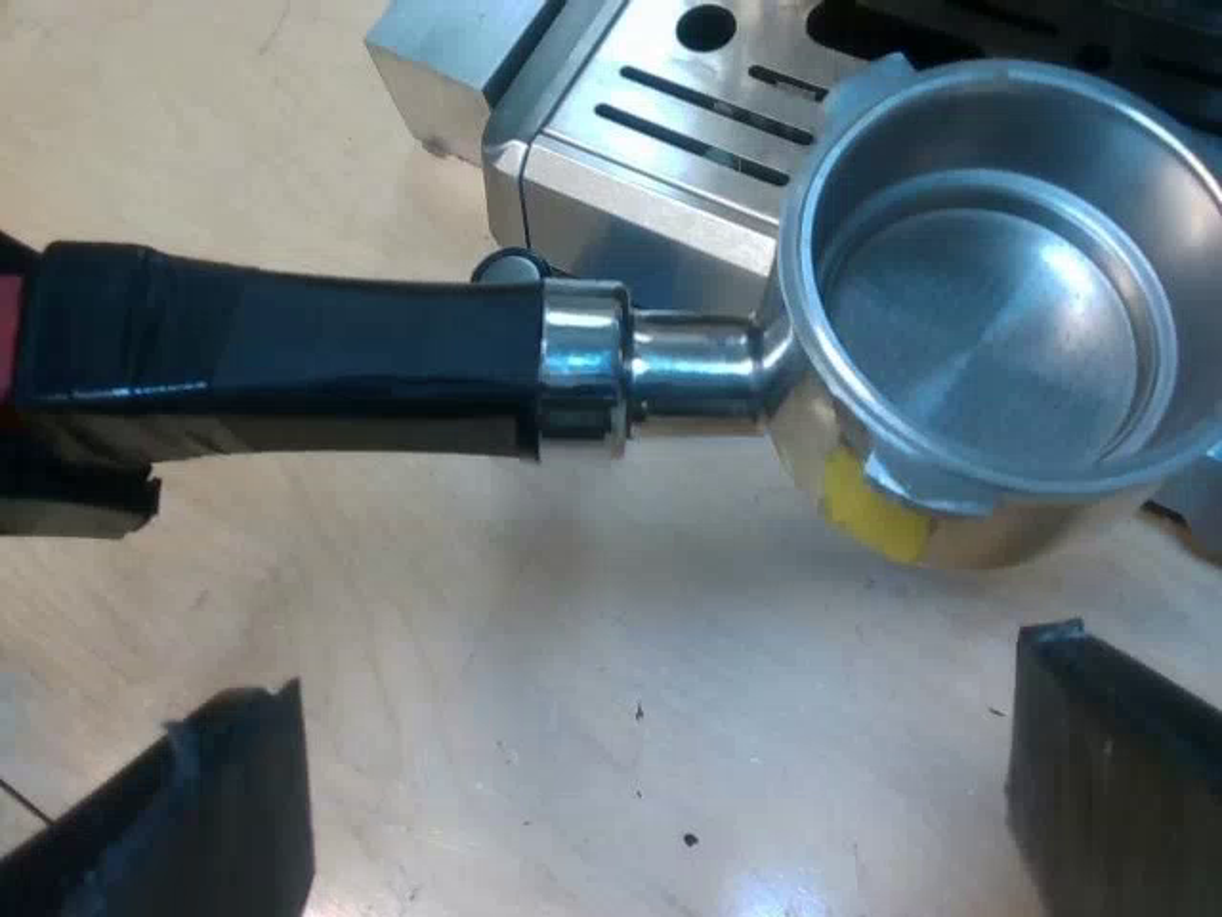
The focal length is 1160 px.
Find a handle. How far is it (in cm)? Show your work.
Position in the image: (155, 358)
Endpoints: (17, 351), (536, 373)
Apparent size = sqrt((536 - 17)^2 + (373 - 351)^2) = 519 px
Physical size: about 6.9 cm
Distance from the camera = focal length * physical size / apparent size = 1160 * 6.9 / 519 = 15.4 cm
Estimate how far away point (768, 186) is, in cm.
34.2
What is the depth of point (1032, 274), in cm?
16.7
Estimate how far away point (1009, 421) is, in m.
0.161
